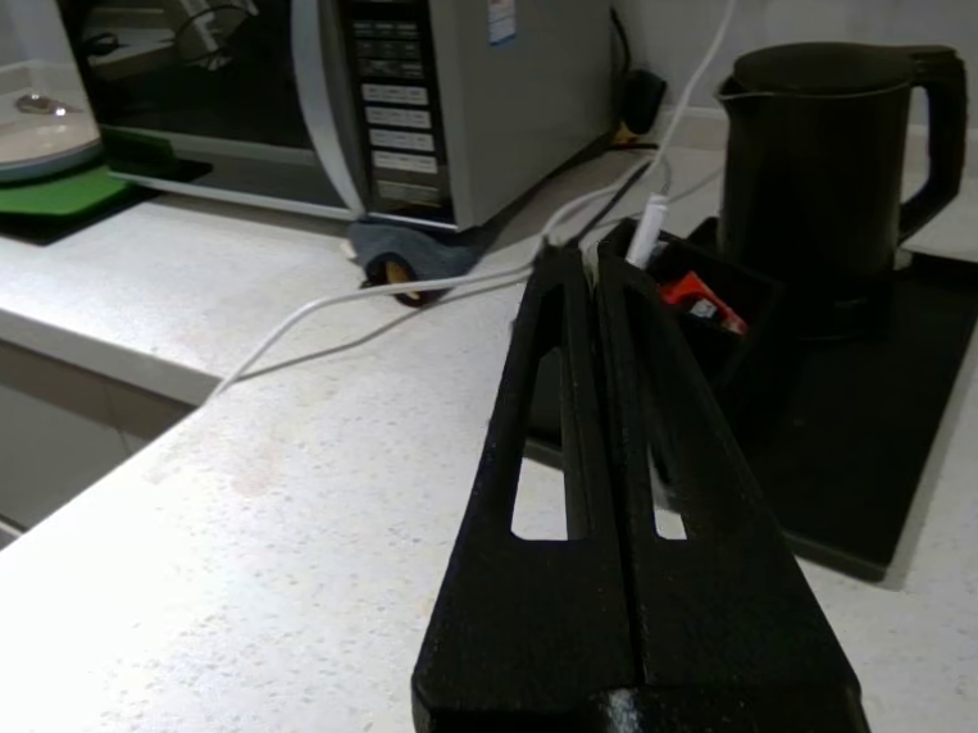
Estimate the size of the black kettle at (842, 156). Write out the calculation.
Real size ≈ 20.0 cm
Opposite edges: (842, 44), (842, 336)
Size in pixels = 336 - 44 = 292 px
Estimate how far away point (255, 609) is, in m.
0.432
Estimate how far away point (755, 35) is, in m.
0.881
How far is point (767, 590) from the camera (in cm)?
7.7
